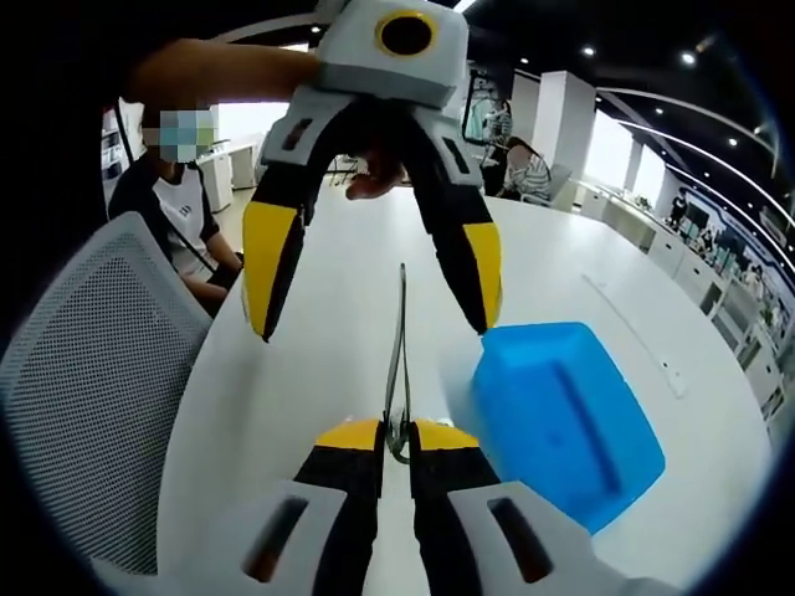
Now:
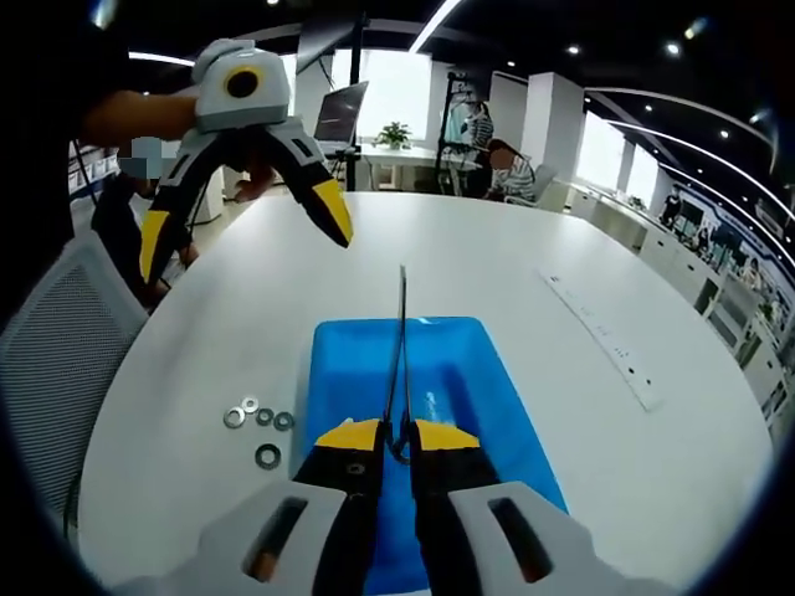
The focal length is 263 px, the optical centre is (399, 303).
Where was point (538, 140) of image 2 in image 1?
[549, 138]
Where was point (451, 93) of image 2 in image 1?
[473, 90]
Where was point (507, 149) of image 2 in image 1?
[524, 147]
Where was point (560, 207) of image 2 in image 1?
[571, 205]
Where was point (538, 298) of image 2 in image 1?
[594, 303]
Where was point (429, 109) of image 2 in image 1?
hidden
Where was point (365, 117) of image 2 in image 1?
hidden
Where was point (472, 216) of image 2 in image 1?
[517, 220]
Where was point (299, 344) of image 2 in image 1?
[427, 349]
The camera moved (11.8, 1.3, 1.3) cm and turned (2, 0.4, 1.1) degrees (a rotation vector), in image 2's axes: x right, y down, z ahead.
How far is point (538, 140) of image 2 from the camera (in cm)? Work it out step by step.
Match in image 1: (549, 138)
Lens distortion: too large to triangulate
Estimated depth ≈ 303.6 cm
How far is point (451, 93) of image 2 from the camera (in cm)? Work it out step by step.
Match in image 1: (473, 90)
Lens distortion: too large to triangulate
Estimated depth ≈ 144.5 cm
